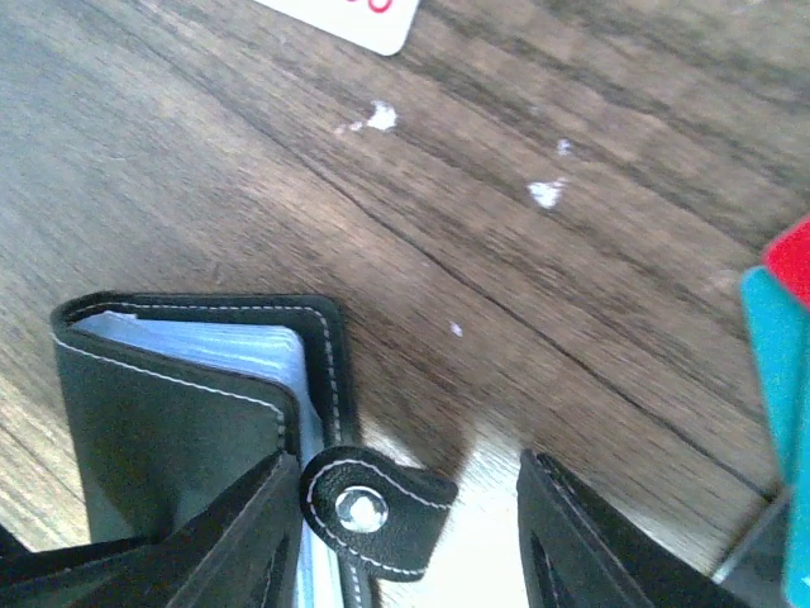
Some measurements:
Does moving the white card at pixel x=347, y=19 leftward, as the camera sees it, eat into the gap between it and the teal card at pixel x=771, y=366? no
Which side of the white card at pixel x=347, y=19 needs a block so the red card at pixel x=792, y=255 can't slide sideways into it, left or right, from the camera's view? right
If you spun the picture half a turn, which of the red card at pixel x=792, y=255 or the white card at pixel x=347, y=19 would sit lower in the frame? the white card
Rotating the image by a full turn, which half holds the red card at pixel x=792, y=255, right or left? right
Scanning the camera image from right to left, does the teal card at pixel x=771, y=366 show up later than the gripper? no
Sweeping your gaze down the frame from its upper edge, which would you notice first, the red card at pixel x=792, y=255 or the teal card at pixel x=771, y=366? the red card
